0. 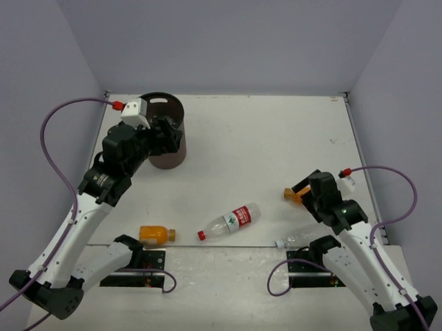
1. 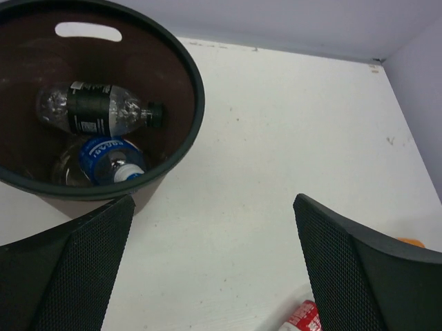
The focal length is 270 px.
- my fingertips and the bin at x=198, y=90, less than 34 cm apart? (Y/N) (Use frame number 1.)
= Y
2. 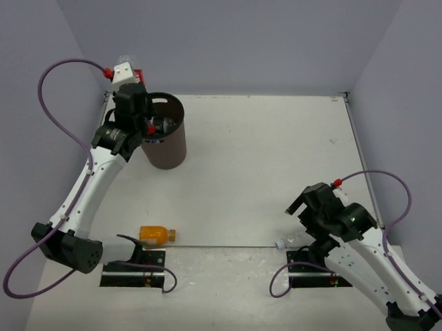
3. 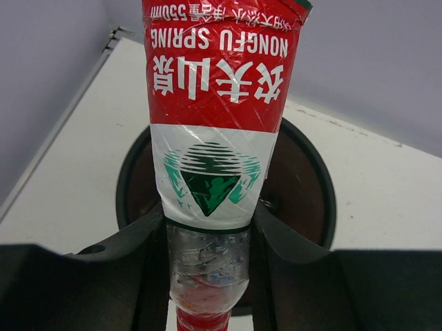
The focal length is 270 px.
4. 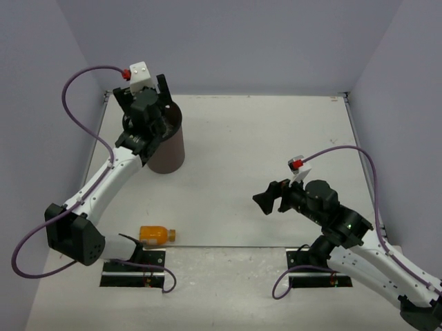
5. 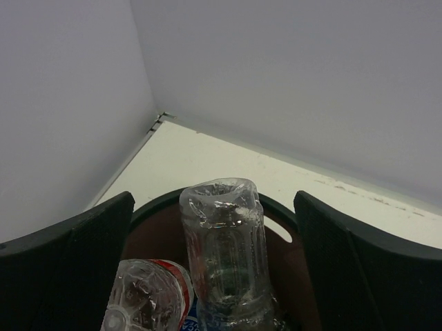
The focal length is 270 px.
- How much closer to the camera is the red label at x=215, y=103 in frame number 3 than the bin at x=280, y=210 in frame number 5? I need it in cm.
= 16.3
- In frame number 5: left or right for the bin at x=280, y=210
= right
